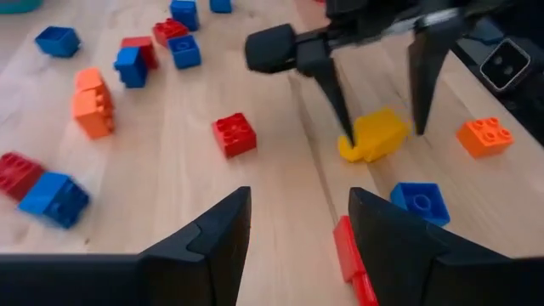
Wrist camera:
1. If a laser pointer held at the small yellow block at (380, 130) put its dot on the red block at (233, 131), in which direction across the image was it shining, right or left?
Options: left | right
left
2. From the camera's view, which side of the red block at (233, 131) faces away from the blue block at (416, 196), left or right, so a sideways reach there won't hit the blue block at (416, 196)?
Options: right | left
left
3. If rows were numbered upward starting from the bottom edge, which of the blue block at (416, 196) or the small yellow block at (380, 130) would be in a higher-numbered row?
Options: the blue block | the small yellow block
the small yellow block
